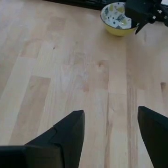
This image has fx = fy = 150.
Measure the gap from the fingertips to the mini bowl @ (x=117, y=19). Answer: 41.5 cm
